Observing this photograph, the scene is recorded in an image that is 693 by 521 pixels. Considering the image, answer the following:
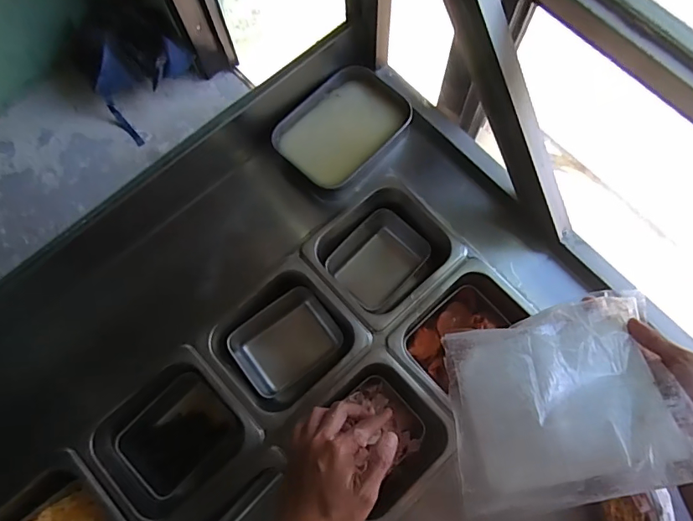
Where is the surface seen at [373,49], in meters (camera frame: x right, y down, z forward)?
(0.038, -0.284, 0.657)

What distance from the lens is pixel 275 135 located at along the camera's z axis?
651 millimetres

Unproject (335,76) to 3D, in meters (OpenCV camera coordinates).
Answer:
(-0.013, -0.259, 0.687)

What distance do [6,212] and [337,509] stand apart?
1.58 metres

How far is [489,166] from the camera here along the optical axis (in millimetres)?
644

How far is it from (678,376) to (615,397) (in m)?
0.07

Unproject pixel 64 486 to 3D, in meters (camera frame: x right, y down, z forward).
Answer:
(-0.359, 0.289, 0.612)

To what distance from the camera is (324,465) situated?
456mm

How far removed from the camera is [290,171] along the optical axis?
2.120 feet

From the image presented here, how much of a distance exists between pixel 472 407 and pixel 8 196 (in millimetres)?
1632

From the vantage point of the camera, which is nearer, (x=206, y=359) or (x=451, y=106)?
(x=206, y=359)

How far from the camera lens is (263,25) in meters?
1.69

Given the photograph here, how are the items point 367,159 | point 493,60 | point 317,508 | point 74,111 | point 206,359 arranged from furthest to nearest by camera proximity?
point 74,111 > point 367,159 > point 206,359 > point 493,60 > point 317,508

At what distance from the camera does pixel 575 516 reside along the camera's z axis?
55.1cm

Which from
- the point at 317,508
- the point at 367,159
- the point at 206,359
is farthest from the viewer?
the point at 367,159

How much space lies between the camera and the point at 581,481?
16.32 inches

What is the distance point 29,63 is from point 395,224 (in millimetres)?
1516

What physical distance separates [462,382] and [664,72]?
34.8 cm

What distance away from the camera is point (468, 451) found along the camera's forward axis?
472mm

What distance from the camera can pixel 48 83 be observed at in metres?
1.64

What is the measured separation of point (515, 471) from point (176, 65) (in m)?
1.54

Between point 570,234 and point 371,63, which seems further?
point 371,63

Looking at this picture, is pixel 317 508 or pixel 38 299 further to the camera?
pixel 38 299
